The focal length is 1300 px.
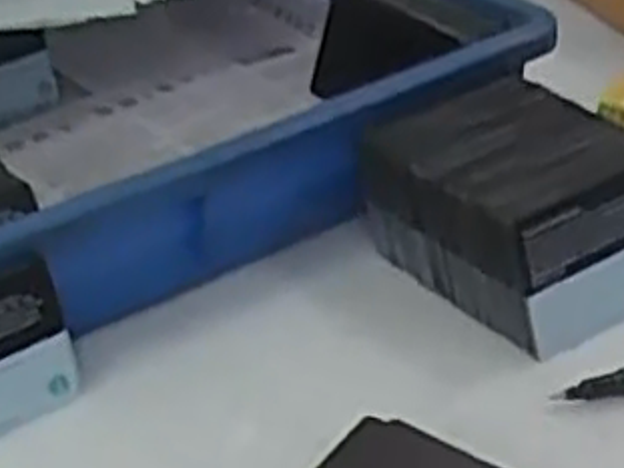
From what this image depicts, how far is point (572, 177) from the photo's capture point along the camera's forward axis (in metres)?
0.485

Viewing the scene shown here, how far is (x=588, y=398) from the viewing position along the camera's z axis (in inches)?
17.83

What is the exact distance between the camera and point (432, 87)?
533 mm

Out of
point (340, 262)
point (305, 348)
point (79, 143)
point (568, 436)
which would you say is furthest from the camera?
point (79, 143)

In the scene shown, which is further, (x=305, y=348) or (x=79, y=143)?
(x=79, y=143)

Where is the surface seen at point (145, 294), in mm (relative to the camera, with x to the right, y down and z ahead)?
(-64, 23, 498)

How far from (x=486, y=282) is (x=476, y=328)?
0.023 metres

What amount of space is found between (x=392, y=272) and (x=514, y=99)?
8.5 cm

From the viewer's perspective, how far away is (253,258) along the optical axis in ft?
1.727

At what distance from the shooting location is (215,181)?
18.83 inches

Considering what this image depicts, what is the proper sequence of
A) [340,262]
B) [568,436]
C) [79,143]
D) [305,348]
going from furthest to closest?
[79,143] > [340,262] > [305,348] > [568,436]

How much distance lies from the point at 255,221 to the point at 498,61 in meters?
0.121

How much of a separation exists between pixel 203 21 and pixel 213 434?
330mm

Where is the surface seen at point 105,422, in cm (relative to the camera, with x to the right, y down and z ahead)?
(-7.2, 6.5, 44.5)

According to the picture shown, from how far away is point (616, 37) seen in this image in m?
0.687

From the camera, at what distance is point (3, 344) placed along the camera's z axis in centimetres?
44.5

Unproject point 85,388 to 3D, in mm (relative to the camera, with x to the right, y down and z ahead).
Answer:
(-82, 56, 464)

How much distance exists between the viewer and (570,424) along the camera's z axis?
1.460ft

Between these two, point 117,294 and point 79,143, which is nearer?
point 117,294

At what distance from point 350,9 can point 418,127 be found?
114mm

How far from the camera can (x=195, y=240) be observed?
0.495 m

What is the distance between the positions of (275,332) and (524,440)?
10.8 cm

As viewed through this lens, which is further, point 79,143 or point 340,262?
point 79,143
